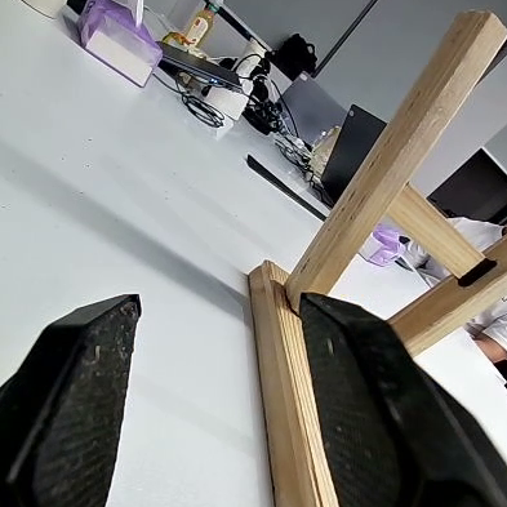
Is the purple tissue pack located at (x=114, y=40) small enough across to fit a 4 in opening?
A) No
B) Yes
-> B
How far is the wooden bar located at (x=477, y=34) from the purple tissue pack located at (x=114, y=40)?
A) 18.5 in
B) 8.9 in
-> A
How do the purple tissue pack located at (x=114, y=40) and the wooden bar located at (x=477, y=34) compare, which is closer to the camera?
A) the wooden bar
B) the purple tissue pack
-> A
